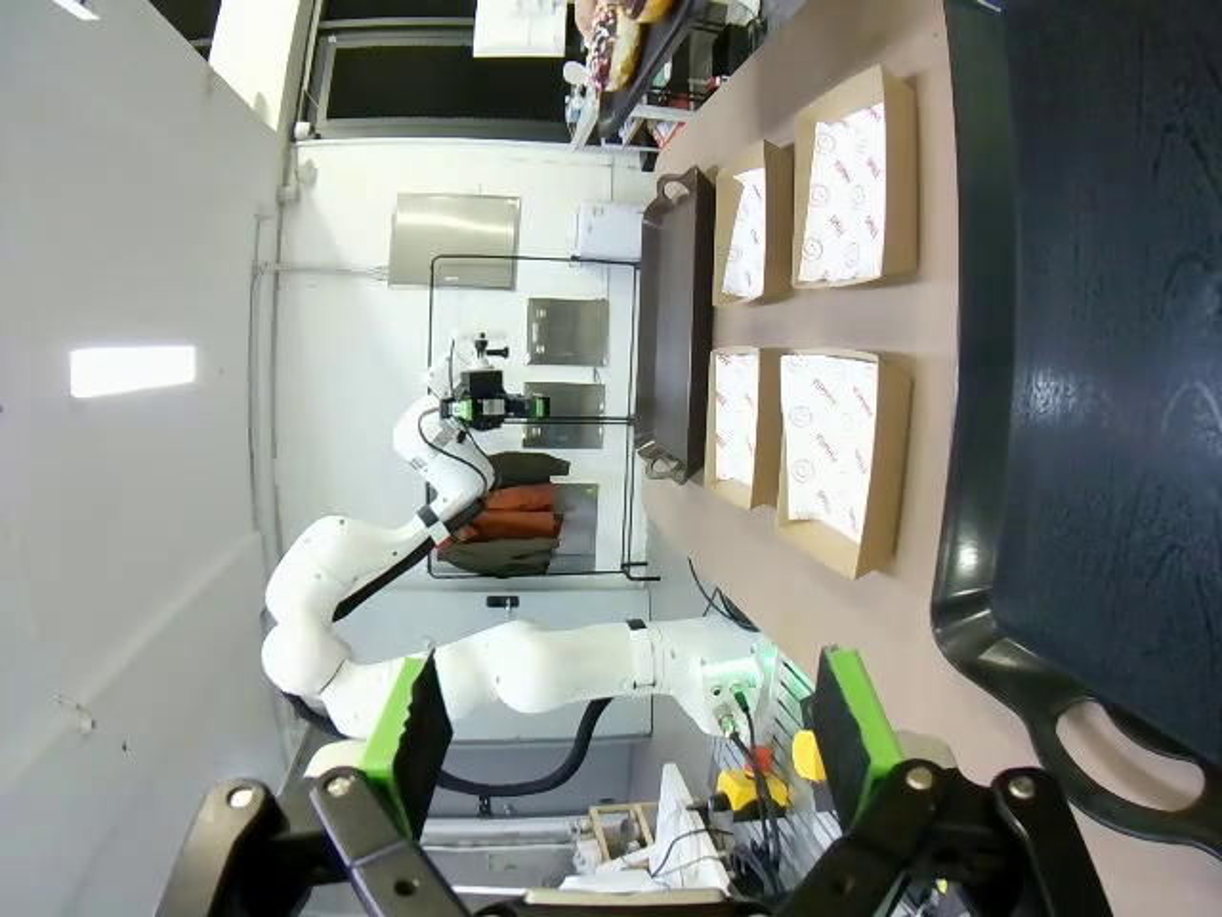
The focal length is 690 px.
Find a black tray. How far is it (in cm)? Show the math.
Position in the image: (684, 392)
Opposite edges: (669, 476), (681, 176)
Span in the image = sqrt((681 - 669)**2 + (476 - 176)**2) = 300 px
Physical span ~ 41.3 cm
Distance = focal length * physical span / span in the image = 690 * 41.3 / 300 = 95.0 cm
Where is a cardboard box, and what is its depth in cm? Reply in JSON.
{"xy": [766, 157], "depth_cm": 56.6}
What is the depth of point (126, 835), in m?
2.030
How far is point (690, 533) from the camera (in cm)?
87.4
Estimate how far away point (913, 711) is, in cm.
39.6
